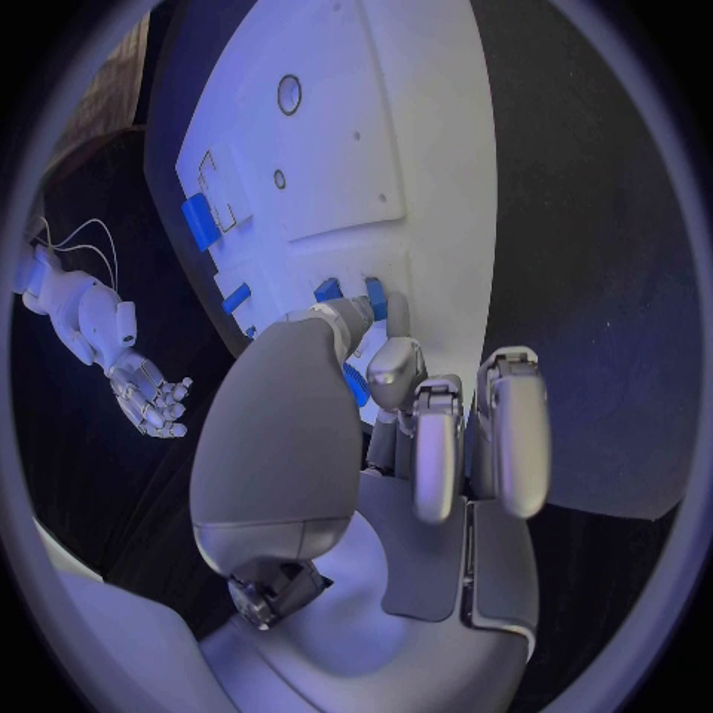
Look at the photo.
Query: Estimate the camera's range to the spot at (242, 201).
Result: ~14.7 centimeters.
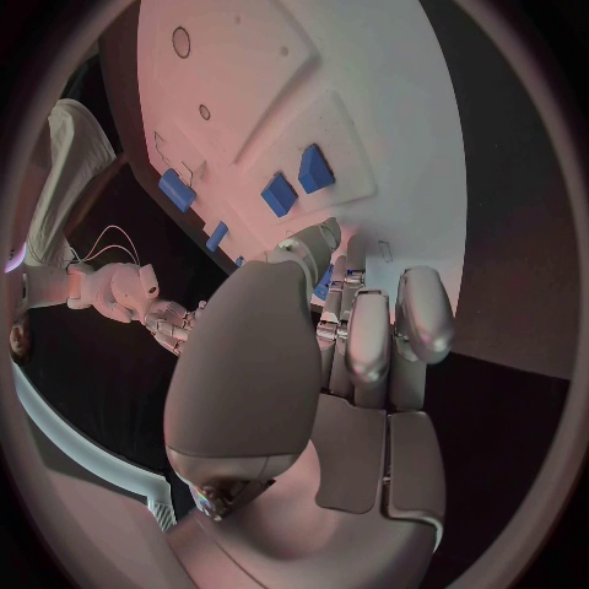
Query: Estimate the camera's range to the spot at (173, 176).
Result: ~18.7 centimeters.
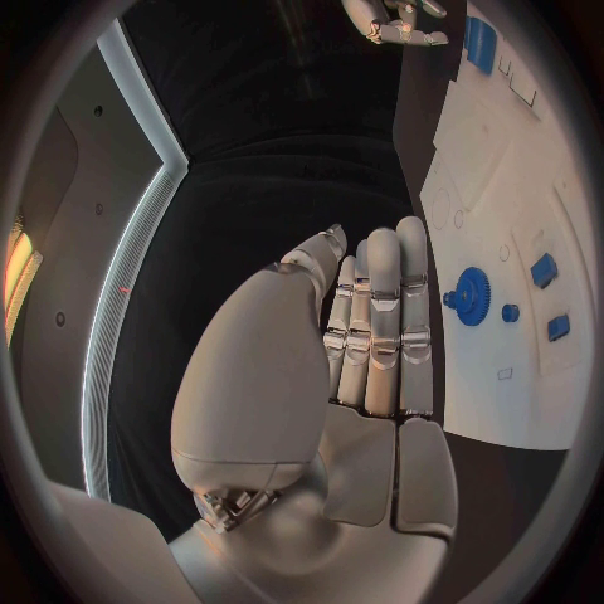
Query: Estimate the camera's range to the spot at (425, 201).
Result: ~29.2 centimeters.
